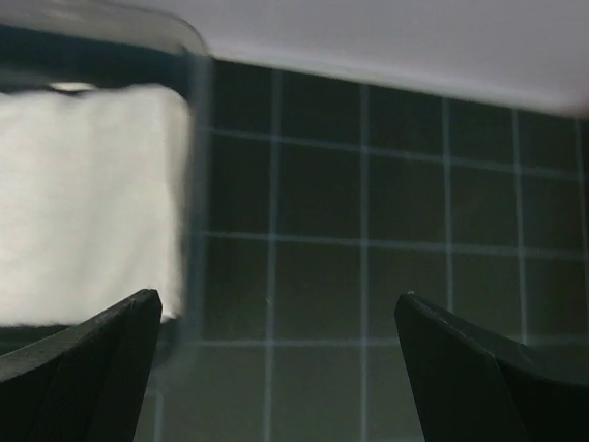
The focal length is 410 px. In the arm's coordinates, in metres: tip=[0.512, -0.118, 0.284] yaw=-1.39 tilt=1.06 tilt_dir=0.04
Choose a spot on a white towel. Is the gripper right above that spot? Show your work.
White towel: at (69, 181)
Going straight down, the gripper lands at: (216, 312)
Error right in the image ≈ -0.128 m
Error up in the image ≈ 0.105 m
Image right, in the arm's axes = (cos(yaw), sin(yaw)) = (cos(-1.39), sin(-1.39)) = (0.180, -0.984)
Image up, in the arm's axes = (-sin(yaw), cos(yaw)) = (0.984, 0.180)
Move = error right * image right + error up * image up = -0.128 * (0.180, -0.984) + 0.105 * (0.984, 0.180) = (0.080, 0.145) m
Target = tip + move = (0.512, -0.118) + (0.080, 0.145) = (0.592, 0.027) m
Length of the move = sqrt(0.080^2 + 0.145^2) = 0.166 m
Lined up (within 0.02 m)? 0.166 >= 0.02, so no
